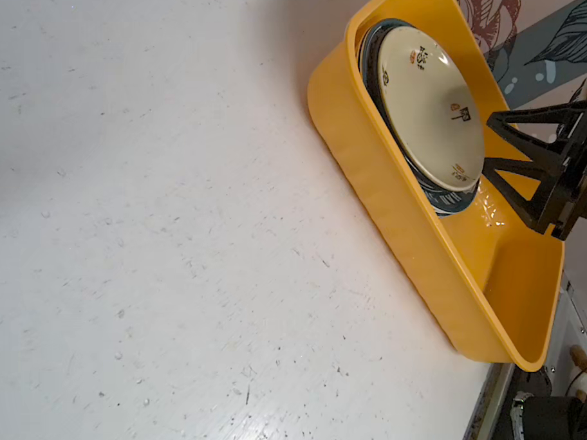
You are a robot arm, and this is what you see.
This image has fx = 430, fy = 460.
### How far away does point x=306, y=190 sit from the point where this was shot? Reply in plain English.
It's about 36.6 cm away.

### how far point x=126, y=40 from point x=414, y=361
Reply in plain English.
roughly 33.9 cm

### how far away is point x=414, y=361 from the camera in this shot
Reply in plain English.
Looks like 39.8 cm.

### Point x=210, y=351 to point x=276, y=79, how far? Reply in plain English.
I'd say 21.8 cm.

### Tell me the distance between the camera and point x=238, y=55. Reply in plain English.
About 35.6 cm from the camera.

